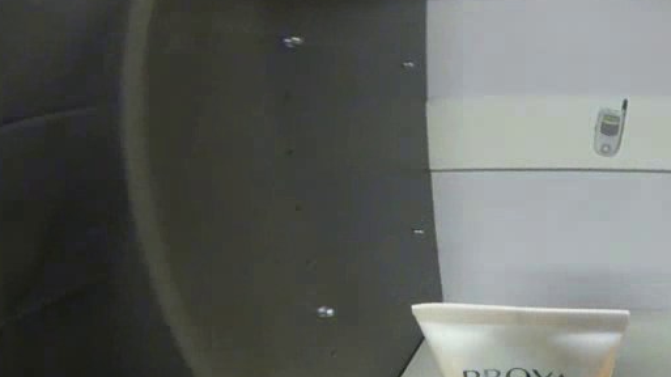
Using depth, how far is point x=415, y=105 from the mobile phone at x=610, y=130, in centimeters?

16.4 cm

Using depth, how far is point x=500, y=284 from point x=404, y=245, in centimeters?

11.1 cm

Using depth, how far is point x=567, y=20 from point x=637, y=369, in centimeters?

32.8 cm

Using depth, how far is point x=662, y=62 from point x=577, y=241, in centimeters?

19.6 cm

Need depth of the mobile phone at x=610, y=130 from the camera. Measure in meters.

0.284 m

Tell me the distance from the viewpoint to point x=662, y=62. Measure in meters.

0.251 m

